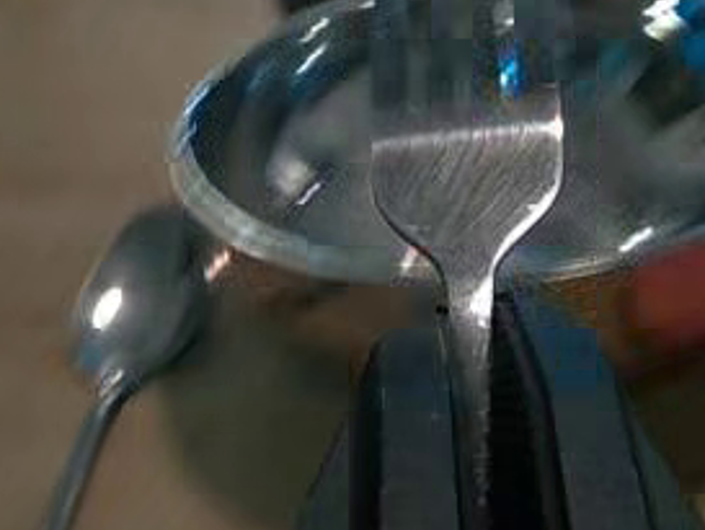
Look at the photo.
Q1. Need depth of the fork near (466, 99) from the camera. Report lengths in centimetres. A rough figure will do. Don't use digits.
A1. fourteen centimetres

Q2. What depth does the camera see the steel bowl near (659, 143) at? Report lengths in centimetres. A rough figure will do. Don't use digits.
A2. twenty-eight centimetres

Q3. Judging by depth only, is the spot at pixel (675, 290) nearer to the viewer than the spot at pixel (380, 435)? (yes/no)
A3. no

Q4. the depth at the spot at pixel (411, 226)? Report lengths in centimetres. A rough figure will do. Don't use digits.
A4. thirteen centimetres

